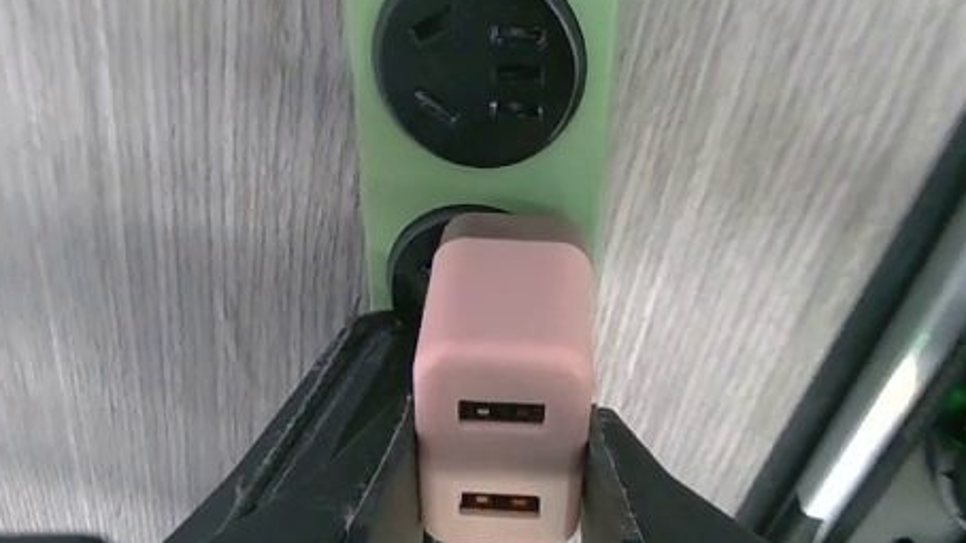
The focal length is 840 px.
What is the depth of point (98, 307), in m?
0.223
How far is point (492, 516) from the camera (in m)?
0.134
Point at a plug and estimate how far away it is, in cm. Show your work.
Pixel: (505, 339)
Opposite edges: (413, 380), (592, 380)
Size in pixels = 592 − 413 = 179 px
True size ≈ 2.6 cm
Depth = focal length × true size ÷ size in pixels = 840 × 2.6 ÷ 179 = 12.2 cm
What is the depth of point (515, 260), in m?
0.135
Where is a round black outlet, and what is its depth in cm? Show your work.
Pixel: (481, 60)
Opposite edges: (375, 59), (584, 59)
Size in pixels = 584 − 375 = 209 px
True size ≈ 3.5 cm
Depth = focal length × true size ÷ size in pixels = 840 × 3.5 ÷ 209 = 14.1 cm
